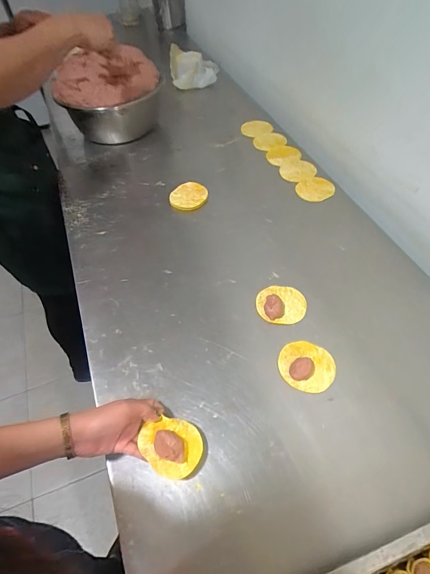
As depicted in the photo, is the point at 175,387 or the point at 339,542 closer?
the point at 339,542

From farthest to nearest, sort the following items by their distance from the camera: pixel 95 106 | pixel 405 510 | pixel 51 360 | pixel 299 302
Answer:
pixel 51 360 → pixel 95 106 → pixel 299 302 → pixel 405 510

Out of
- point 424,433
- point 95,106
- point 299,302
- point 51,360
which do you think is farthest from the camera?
point 51,360

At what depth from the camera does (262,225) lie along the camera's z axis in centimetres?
71.3

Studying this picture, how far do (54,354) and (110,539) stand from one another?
2.921ft

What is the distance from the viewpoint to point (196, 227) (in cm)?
70.9

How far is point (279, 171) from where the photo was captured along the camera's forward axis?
0.81 meters

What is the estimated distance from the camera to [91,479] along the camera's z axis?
1151 millimetres

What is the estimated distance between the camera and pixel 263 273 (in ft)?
2.10

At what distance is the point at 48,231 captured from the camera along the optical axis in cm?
82.6

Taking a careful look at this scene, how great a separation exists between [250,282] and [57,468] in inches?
39.38

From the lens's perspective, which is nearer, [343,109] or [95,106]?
[343,109]

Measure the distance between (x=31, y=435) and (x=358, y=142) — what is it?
29.39 inches

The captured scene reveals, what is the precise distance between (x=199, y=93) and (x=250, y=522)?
1042 mm

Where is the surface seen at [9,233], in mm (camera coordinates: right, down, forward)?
(-492, -128, 828)

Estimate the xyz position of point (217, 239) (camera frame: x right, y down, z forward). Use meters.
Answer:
(0.005, -0.094, 0.680)

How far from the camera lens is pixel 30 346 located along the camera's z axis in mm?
1648

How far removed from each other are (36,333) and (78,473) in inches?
29.47

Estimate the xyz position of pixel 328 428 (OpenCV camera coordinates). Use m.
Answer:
(0.157, 0.195, 0.478)

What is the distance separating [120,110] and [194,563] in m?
0.88

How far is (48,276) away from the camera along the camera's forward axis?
3.083 feet

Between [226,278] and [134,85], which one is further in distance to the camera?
[134,85]

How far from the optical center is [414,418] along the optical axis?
496mm
